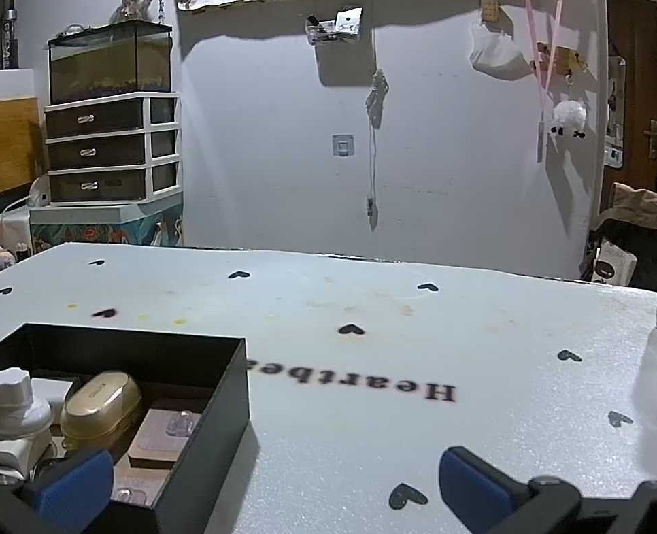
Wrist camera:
Operator: In this picture, how far from the camera is the spot at pixel (652, 141)?
(1) 9.0 feet (2) 32.4 feet (3) 17.0 feet
Robot: (1)
Operator: Camera distance of the spot at pixel (547, 256)?
(1) 1.9 feet (2) 0.5 feet (3) 1.0 feet (4) 4.0 feet
Robot: (4)
Operator: Find the depth of the spot at pixel (525, 142).
(1) 3.8 feet (2) 7.0 feet
Robot: (1)
Operator: Can you tell how far the spot at pixel (464, 84) is from the camera?
(1) 8.6 feet (2) 5.7 feet (3) 3.8 feet (4) 2.5 feet
Robot: (3)
Operator: Distance, the spot at pixel (547, 256) to the spot at pixel (525, 142)?
(1) 1.0 feet (2) 4.3 feet (3) 2.0 feet (4) 0.4 feet
Robot: (1)
Operator: What's the camera depth reading for the spot at pixel (55, 23)?
(1) 4.3 feet (2) 8.1 feet
Robot: (1)
